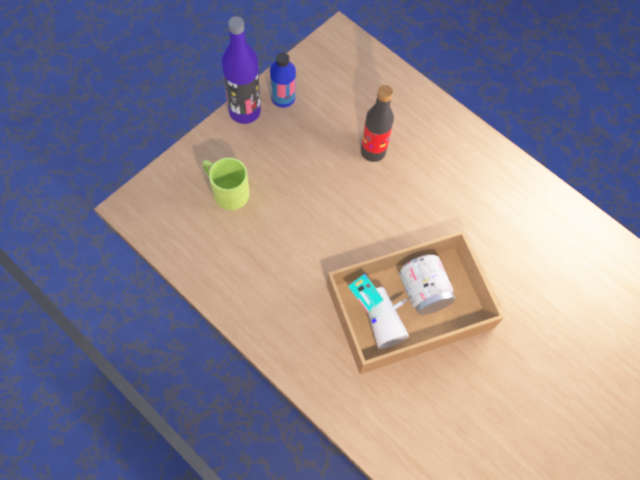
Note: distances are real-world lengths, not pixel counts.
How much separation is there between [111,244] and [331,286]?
3.734 feet

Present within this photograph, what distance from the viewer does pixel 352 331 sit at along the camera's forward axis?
4.569 ft

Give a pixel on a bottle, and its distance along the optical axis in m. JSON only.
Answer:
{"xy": [282, 81], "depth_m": 1.597}

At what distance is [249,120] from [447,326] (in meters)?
0.650

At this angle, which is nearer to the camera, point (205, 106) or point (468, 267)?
point (468, 267)

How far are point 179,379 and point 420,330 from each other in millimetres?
969

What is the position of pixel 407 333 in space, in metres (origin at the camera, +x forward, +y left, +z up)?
(1.424, -0.174, -0.186)

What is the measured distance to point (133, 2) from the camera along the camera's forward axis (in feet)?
9.051

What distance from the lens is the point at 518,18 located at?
2.801m

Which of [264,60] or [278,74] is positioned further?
[264,60]

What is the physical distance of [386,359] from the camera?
139.3 centimetres

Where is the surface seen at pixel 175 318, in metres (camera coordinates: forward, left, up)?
(2.246, 0.454, -0.247)

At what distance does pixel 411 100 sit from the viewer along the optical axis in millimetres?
1713

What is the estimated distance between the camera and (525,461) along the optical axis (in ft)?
4.519

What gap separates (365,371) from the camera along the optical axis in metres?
1.427

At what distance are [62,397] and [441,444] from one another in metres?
1.254

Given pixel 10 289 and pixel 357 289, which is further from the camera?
pixel 10 289

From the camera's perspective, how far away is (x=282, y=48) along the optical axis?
8.846ft
